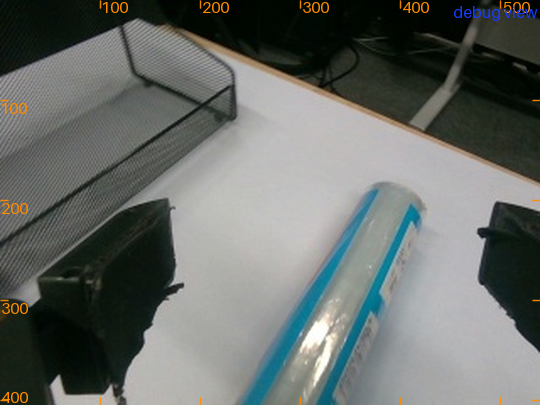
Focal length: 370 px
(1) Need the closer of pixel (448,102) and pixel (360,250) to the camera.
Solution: Pixel (360,250).
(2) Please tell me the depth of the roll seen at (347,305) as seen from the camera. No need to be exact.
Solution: 24 centimeters.
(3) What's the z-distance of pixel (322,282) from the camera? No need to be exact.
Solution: 25 centimeters.
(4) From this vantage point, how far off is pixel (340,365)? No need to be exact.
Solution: 22 centimeters.
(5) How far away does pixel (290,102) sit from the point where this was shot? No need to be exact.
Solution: 48 centimeters.
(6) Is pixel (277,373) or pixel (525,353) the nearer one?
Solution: Pixel (277,373).
